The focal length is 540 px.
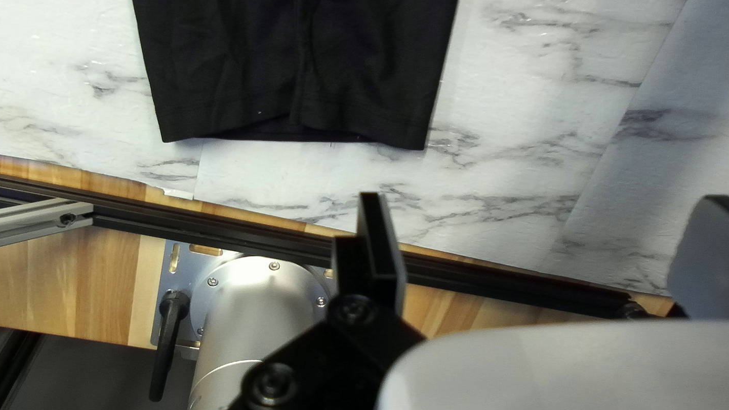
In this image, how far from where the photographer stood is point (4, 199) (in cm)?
39.2

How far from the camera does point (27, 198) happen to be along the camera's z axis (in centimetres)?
39.6

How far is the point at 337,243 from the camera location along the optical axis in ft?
0.45

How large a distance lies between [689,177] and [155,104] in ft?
1.40

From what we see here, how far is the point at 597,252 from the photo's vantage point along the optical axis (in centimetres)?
49.8

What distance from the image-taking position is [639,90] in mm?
428

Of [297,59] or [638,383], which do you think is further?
[297,59]

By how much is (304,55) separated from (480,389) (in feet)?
1.09

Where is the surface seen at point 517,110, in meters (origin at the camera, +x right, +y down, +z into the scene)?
(0.114, -0.071, 0.423)

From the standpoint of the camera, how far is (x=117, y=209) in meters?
0.41

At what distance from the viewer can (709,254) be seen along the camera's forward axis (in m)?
0.15

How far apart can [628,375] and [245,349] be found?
1.053ft

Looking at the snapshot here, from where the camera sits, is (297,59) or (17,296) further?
(17,296)

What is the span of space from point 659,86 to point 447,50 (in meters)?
0.17

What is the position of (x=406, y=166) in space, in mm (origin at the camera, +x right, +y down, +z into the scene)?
(33, -31, 434)

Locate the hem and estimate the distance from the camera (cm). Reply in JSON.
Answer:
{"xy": [292, 118], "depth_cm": 39.2}

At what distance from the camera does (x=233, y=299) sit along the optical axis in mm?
420

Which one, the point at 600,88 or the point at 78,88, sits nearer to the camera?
the point at 78,88
